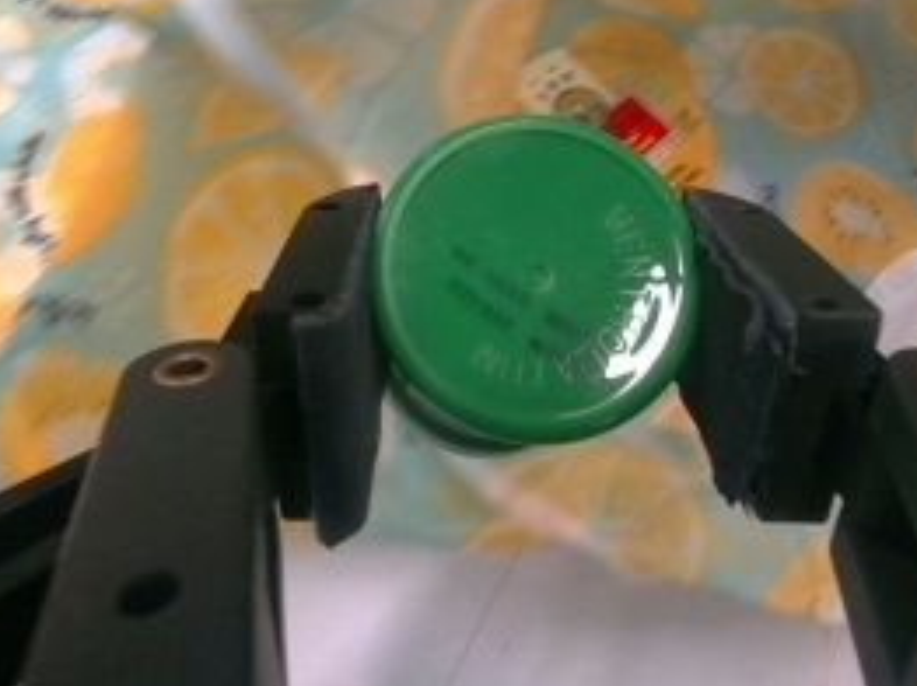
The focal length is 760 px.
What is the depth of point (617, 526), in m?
0.18
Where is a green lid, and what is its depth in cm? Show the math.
Position in the image: (533, 229)
Edge pixels: (514, 117), (555, 443)
Apparent span = √((555 - 514)² + (443 - 117)²) = 329 px
Real span ≈ 3.7 cm
Distance = focal length · real span / apparent span = 760 · 3.7 / 329 = 8.5 cm
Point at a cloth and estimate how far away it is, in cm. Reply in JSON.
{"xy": [64, 85], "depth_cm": 24.3}
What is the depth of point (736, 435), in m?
0.08
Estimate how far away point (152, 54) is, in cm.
25.0
